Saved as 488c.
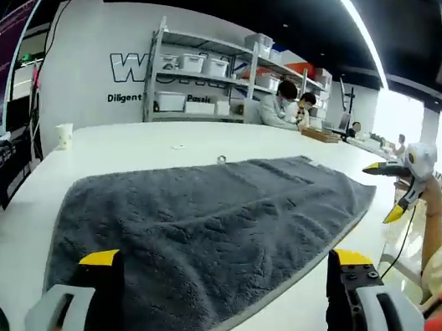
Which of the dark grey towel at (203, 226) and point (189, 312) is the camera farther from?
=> Looks like the dark grey towel at (203, 226).
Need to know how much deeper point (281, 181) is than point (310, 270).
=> I'd say 8.6 inches.
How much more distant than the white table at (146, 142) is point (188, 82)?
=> Roughly 79.7 inches.
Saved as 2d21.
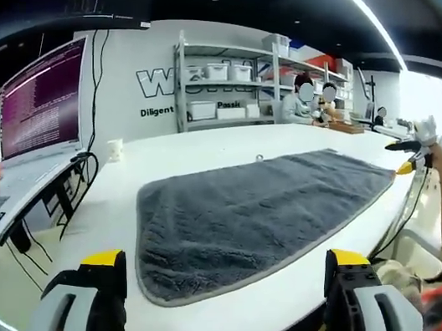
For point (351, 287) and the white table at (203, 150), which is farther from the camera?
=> The white table at (203, 150) is further away.
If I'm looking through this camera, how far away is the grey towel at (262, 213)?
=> That's 10.8 inches.
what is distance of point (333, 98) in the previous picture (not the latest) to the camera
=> 178.5 inches from the camera.
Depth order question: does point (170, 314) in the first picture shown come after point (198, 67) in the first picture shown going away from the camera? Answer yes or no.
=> No.
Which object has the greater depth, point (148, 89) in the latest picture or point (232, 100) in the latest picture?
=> Point (232, 100) in the latest picture is the more distant one.
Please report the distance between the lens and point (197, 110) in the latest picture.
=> Estimated at 95.3 inches.
